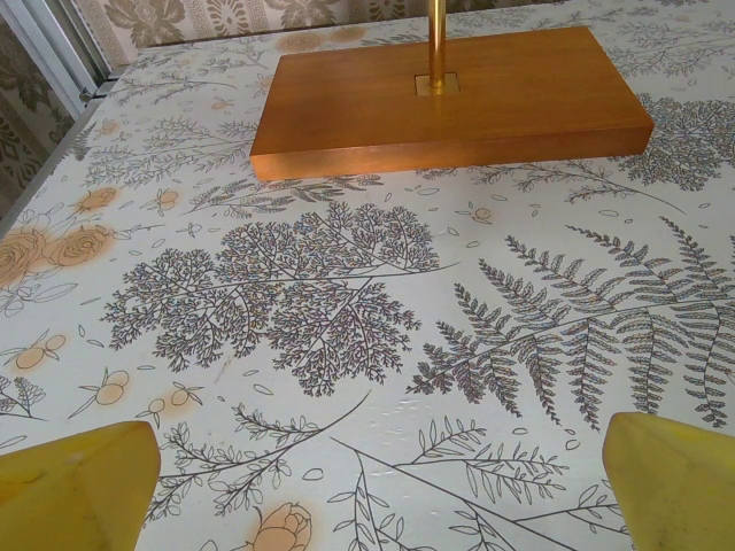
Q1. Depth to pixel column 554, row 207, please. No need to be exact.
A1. About 9 inches from the camera.

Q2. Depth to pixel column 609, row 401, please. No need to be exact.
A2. About 6 inches from the camera.

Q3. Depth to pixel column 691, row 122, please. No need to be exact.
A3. About 10 inches from the camera.

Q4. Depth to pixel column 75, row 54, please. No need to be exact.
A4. About 16 inches from the camera.

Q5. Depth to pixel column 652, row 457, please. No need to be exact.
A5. About 3 inches from the camera.

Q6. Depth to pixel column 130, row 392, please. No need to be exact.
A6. About 7 inches from the camera.

